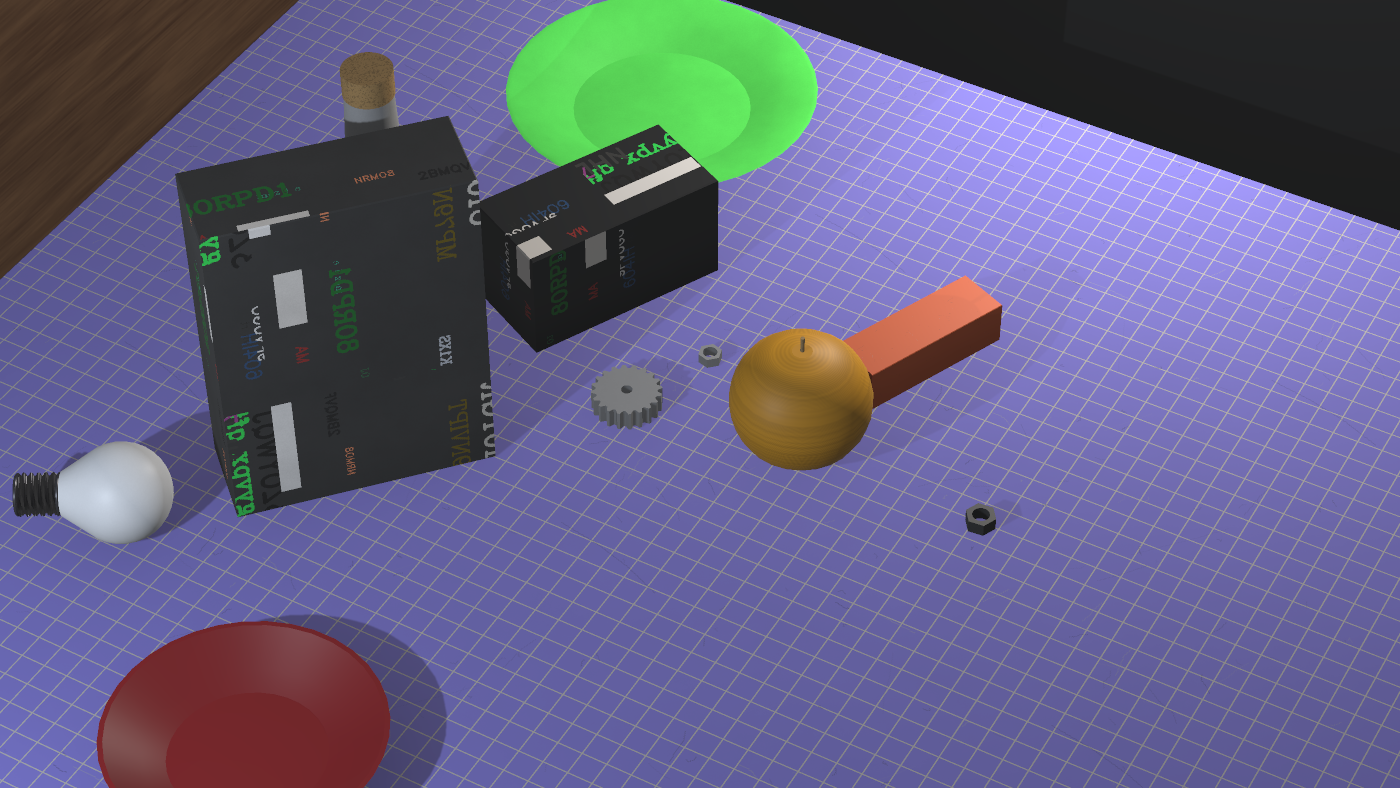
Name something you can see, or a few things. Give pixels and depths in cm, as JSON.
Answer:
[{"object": "gear", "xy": [626, 397], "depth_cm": 198.3}, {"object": "nut", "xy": [710, 351], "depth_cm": 202.5}]

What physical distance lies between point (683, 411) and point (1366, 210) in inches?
22.04

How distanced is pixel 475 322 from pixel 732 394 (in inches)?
6.23

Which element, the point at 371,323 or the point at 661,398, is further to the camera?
the point at 661,398

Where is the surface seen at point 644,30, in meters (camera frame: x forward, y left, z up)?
(2.241, 0.037, 0.244)

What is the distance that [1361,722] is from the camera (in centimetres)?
181.6

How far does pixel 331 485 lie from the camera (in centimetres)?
193.6

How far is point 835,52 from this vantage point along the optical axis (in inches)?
88.23

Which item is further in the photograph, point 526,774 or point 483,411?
point 483,411

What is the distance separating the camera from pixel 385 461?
1937mm

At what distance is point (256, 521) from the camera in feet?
6.323

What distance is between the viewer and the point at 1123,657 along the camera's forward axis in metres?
1.851

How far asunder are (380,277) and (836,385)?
10.62 inches

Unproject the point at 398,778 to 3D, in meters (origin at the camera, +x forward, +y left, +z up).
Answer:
(1.789, 0.162, -0.206)

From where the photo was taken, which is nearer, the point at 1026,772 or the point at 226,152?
the point at 1026,772

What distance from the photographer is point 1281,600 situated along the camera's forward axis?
6.172 feet

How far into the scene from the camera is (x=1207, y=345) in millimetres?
2033

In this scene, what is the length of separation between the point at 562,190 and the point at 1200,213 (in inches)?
16.28
